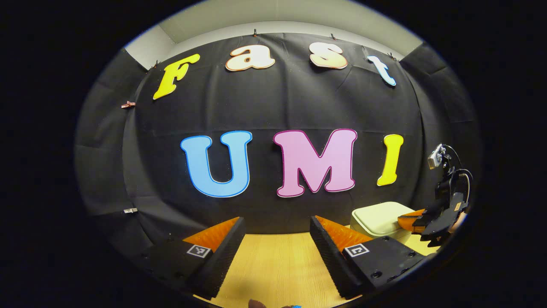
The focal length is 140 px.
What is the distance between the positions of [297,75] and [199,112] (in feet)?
1.525

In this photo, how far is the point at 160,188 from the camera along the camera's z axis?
51.5cm

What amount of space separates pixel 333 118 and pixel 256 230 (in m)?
0.704

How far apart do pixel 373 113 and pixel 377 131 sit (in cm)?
9.7

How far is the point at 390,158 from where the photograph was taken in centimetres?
51.0

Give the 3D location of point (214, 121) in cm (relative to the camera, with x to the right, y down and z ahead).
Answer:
(-24.7, -17.0, 51.1)

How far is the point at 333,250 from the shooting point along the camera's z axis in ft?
0.218

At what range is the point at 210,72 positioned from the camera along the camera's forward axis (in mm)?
490

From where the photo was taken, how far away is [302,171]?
21.36 inches

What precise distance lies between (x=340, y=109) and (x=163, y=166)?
886mm

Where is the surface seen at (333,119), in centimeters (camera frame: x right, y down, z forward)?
(24.6, -18.3, 51.2)

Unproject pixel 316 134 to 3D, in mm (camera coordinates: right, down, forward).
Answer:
(169, -108, 521)

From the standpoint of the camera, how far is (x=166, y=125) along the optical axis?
1.662 feet

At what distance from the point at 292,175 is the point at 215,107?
460 millimetres

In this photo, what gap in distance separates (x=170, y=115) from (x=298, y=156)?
65.1 centimetres

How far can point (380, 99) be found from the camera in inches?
19.04

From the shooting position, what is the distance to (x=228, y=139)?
51.9 cm

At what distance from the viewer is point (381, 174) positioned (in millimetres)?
522
